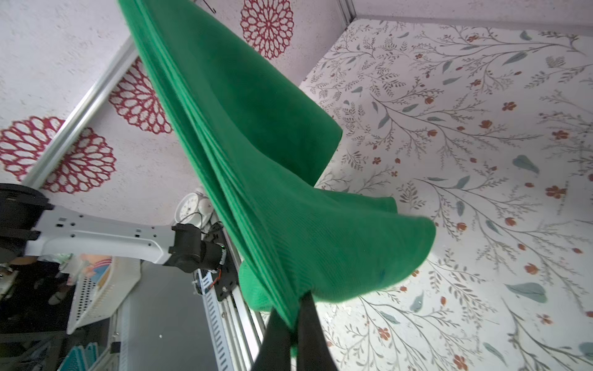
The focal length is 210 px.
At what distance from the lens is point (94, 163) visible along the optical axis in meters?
0.572

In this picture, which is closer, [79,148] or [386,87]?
[386,87]

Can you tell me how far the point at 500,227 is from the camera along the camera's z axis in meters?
0.282

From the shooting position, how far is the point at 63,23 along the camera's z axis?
42.3 centimetres

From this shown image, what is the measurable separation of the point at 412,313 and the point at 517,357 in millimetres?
104

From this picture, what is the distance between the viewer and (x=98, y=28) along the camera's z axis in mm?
450

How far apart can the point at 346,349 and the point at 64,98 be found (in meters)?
0.766

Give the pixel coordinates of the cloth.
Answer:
(256,128)

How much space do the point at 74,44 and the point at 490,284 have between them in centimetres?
85.0

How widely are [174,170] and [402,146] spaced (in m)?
0.675

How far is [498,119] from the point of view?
0.334m

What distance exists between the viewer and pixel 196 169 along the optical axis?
82 millimetres

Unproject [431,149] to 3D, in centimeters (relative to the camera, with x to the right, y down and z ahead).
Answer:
(24.7, -5.2, 37.3)

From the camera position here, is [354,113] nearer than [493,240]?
No

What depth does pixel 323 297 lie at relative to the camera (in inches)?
4.00

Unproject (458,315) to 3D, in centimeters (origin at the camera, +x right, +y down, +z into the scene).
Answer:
(21.5, 16.5, 27.1)

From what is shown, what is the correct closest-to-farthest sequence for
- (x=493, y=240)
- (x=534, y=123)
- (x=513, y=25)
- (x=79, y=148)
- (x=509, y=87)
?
(x=493, y=240) < (x=534, y=123) < (x=509, y=87) < (x=513, y=25) < (x=79, y=148)

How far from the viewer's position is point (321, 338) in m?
0.065
